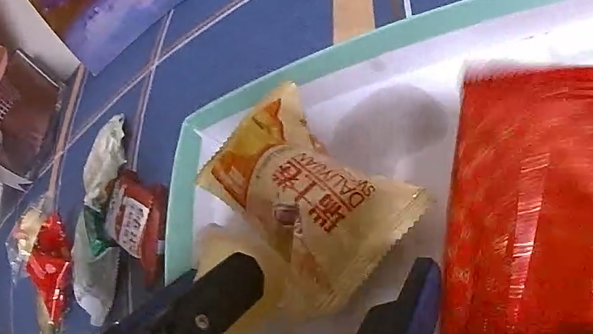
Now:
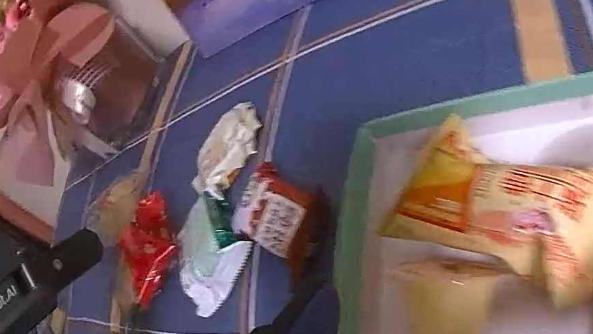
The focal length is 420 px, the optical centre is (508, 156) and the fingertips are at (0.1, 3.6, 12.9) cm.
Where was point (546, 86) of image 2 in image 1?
[339, 48]
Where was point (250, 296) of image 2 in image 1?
[129, 299]
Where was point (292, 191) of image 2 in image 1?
[140, 192]
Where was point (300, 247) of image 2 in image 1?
[149, 246]
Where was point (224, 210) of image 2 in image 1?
[100, 221]
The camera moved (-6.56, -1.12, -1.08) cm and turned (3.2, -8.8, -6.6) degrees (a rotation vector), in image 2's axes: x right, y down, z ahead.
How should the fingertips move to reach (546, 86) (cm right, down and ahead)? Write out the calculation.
Match in image 1: (339, 48)
Lens distortion: too large to triangulate
Depth ≈ 19.8 cm
Right of the camera = (x - centre x) × depth / focal length = (546 - 508) × 19.8 / 420 = 1.8 cm
Down from the camera = (y - centre y) × depth / focal length = (86 - 156) × 19.8 / 420 = -3.3 cm
Offset = (right, down, depth) - fingertips = (1.8, -3.3, 19.8) - (0.1, 3.6, 12.9) = (1.7, -6.9, 6.9) cm
Is that point where the fingertips would close? no
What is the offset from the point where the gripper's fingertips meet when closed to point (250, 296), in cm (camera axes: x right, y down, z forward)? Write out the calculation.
Match in image 1: (129, 299)
Lens distortion: too large to triangulate
Depth ≈ 22.4 cm
Right of the camera ≈ -16.7 cm
Down from the camera ≈ 9.0 cm
Offset = (right, down, depth) - fingertips = (-16.7, 9.0, 22.4) - (0.1, 3.6, 12.9) = (-16.8, 5.4, 9.5) cm
Is that point where the fingertips would close? no
